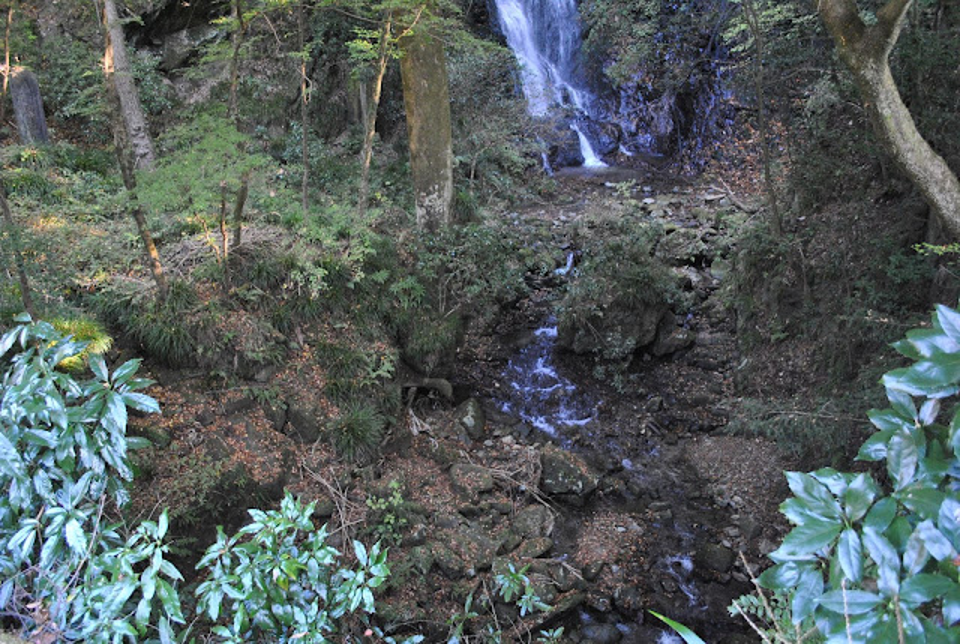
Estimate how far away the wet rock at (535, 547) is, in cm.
572.3
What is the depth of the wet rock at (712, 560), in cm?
571.9
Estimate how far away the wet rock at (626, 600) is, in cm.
530.9
